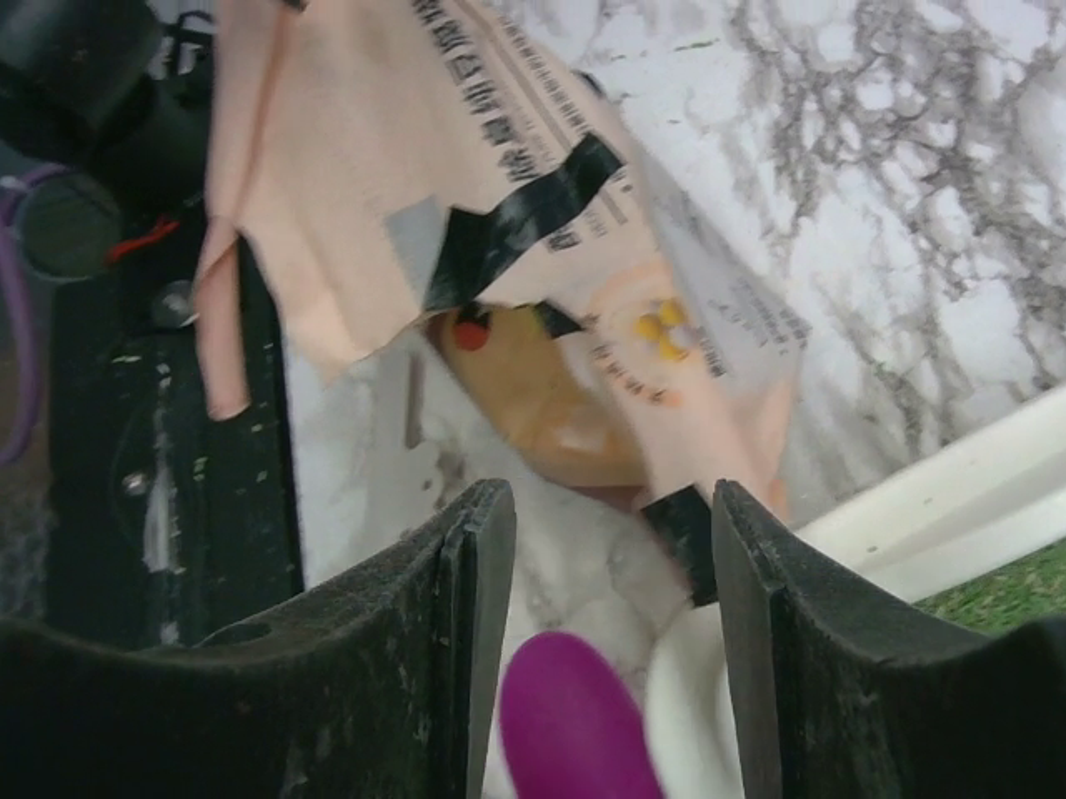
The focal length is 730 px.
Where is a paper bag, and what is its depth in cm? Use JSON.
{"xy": [428, 178], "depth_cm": 21.9}
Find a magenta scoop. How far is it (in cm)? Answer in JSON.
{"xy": [572, 719], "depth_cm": 27.9}
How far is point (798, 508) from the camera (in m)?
0.342
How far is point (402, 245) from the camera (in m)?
0.219
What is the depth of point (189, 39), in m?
0.458
